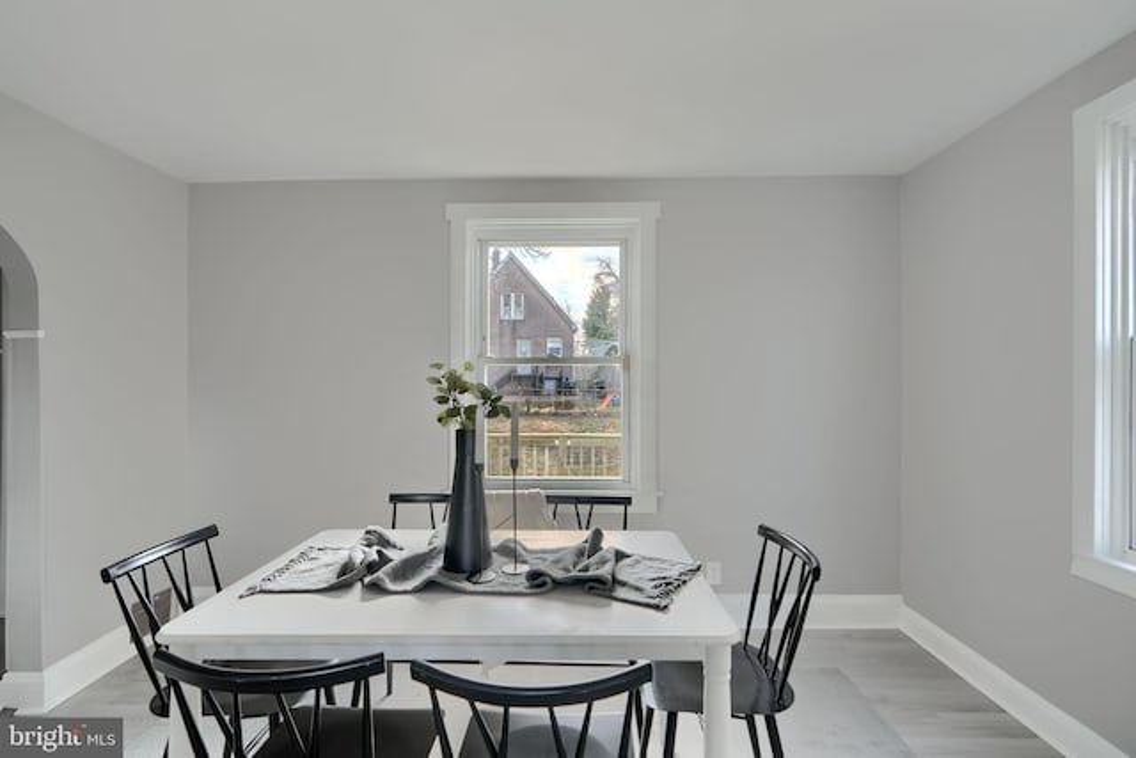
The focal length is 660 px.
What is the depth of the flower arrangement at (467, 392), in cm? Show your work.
Endpoints: (433, 402), (508, 402)
Physical size: about 21.9 cm
Size in pixels = 508 - 433 = 75 px
Distance from the camera = focal length * physical size / size in pixels = 660 * 21.9 / 75 = 192.7 cm
